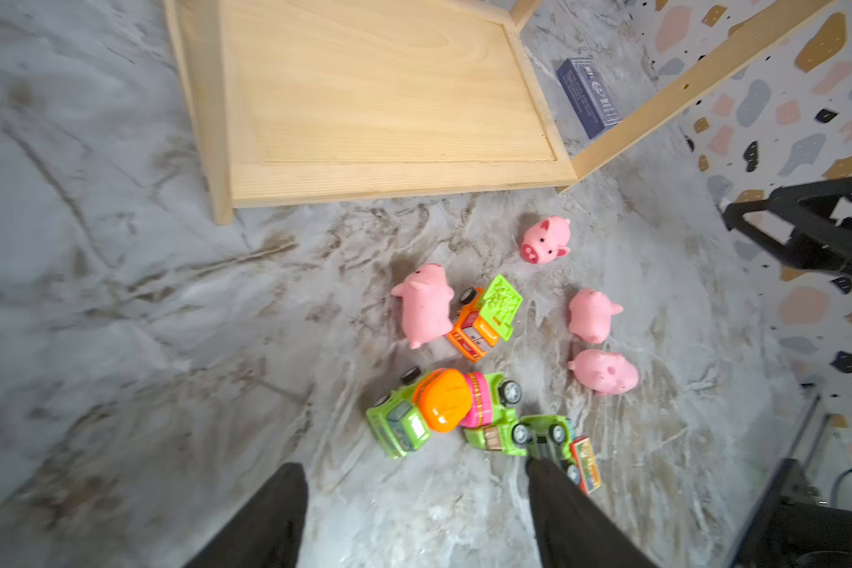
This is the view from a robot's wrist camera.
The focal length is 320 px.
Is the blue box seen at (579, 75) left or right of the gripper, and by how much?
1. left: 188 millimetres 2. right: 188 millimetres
2
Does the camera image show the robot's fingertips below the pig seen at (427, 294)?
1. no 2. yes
2
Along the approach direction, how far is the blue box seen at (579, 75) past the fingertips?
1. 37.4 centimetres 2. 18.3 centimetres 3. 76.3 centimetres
1
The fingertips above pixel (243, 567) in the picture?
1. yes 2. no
1
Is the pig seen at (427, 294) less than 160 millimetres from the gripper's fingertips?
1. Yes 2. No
1
